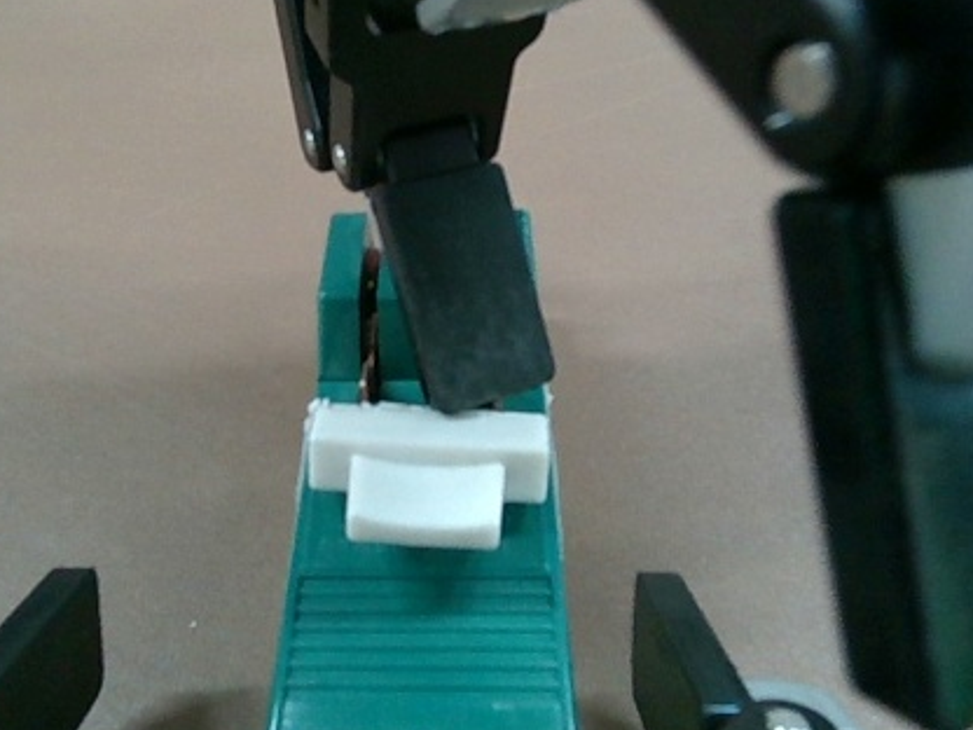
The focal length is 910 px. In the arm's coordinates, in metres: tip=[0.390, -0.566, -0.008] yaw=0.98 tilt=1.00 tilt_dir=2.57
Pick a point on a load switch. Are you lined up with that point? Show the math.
Load switch: pixel (422, 611)
Where the gripper would land, going straight down: (366, 624)
Error right in the picture ≈ 0.011 m
Error up in the picture ≈ -0.015 m
Picture right, in the arm's axes = (cos(yaw), sin(yaw)) = (cos(0.98), sin(0.98)) = (0.557, 0.830)
Picture up, in the arm's axes = (-sin(yaw), cos(yaw)) = (-0.830, 0.557)
Move = error right · picture right + error up · picture up = 0.011 · (0.557, 0.830) + (-0.015) · (-0.830, 0.557) = (0.019, 0.001) m
Target = tip + move = (0.390, -0.566) + (0.019, 0.001) = (0.409, -0.565) m
Length of the move = √(0.019² + 0.001²) = 0.019 m
Lined up (within 0.02 m)? 0.019 < 0.02, so yes
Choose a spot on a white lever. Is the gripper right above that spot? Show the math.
White lever: pixel (426, 469)
Where the gripper would land, going straight down: (366, 624)
Error right in the picture ≈ 0.013 m
Error up in the picture ≈ 0.002 m
Picture right, in the arm's axes = (cos(yaw), sin(yaw)) = (cos(0.98), sin(0.98)) = (0.557, 0.830)
Picture up, in the arm's axes = (-sin(yaw), cos(yaw)) = (-0.830, 0.557)
Move = error right · picture right + error up · picture up = 0.013 · (0.557, 0.830) + 0.002 · (-0.830, 0.557) = (0.006, 0.012) m
Target = tip + move = (0.390, -0.566) + (0.006, 0.012) = (0.396, -0.554) m
Length of the move = √(0.006² + 0.012²) = 0.013 m
Lined up (within 0.02 m)? 0.013 < 0.02, so yes
